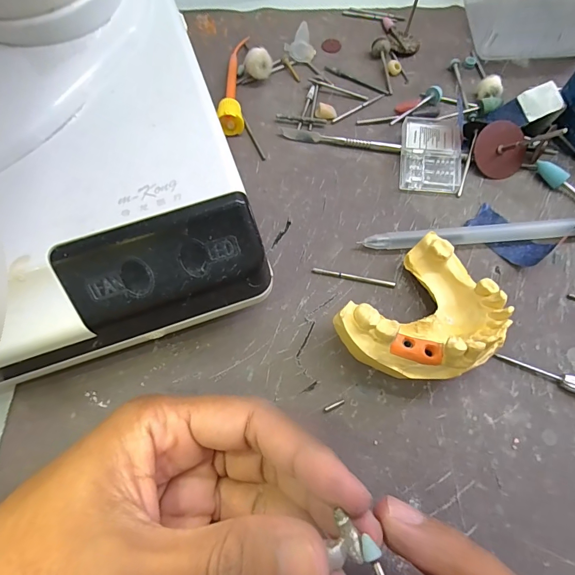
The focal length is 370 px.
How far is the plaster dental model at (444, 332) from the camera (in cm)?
16.9
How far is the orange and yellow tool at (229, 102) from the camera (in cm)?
24.4
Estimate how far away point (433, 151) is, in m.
0.215
